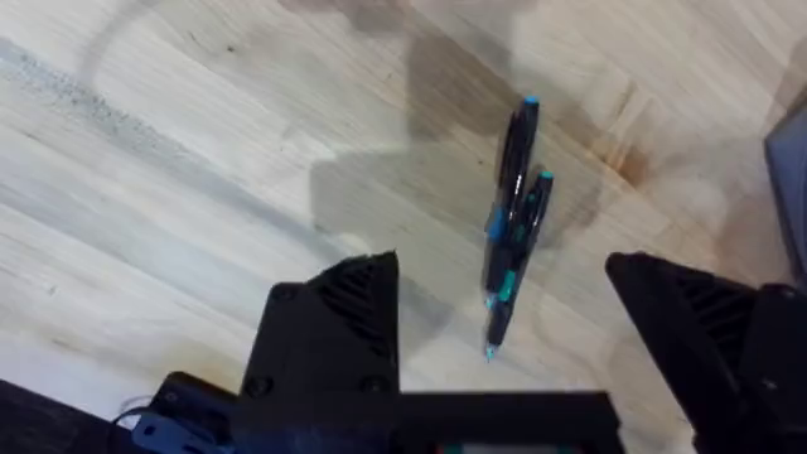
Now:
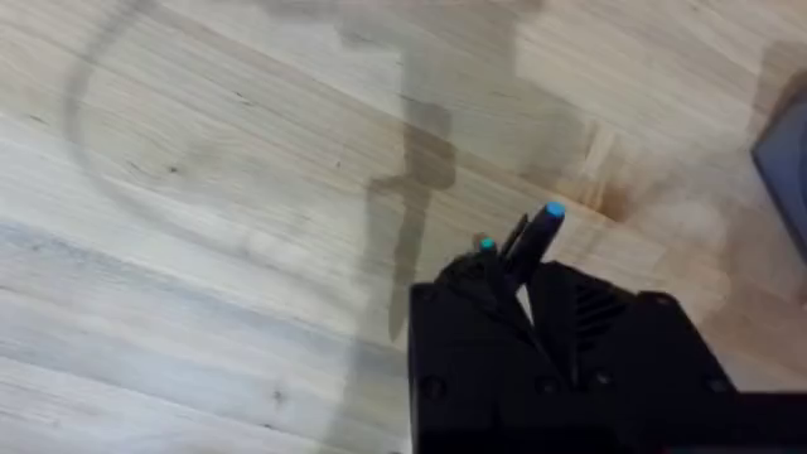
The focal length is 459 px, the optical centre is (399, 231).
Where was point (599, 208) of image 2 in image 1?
[619, 169]
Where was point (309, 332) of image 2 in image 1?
[325, 241]
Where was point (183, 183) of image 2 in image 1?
[236, 63]
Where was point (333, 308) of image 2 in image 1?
[353, 221]
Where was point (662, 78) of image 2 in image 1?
[701, 54]
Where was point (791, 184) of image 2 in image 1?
[795, 175]
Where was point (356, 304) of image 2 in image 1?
[376, 221]
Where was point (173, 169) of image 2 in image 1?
[230, 48]
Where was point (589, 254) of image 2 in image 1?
[601, 213]
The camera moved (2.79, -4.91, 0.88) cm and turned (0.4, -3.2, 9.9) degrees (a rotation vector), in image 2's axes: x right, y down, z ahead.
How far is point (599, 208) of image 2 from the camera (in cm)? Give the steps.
Match in image 1: (619, 169)
Lens distortion: small
With the camera's turn undone = (619, 169) rotated by (-0.4, 3.2, -9.9) degrees = (637, 130)
Shift in y = 130 - 208 = -78 px
Pixels from centre = 130 - 231 = -101 px
Depth = (focal length * move down - pixels from centre * move ahead) / shift = (459 * (-4.91) - (-101) * 0.88) / (-78) = (-2253.69 - (-88.88)) / (-78) = -2164.81 / (-78) = 27.8 cm
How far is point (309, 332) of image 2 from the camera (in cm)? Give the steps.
Match in image 1: (325, 241)
Lens distortion: small
With the camera's turn undone = (325, 241) rotated by (-0.4, 3.2, -9.9) degrees = (354, 254)
Shift in y = 254 - 332 = -78 px
Pixels from centre = 254 - 231 = 23 px
Depth = (focal length * move down - pixels from centre * move ahead) / shift = (459 * (-4.91) - 23 * 0.88) / (-78) = (-2253.69 - 20.24) / (-78) = -2273.93 / (-78) = 29.2 cm
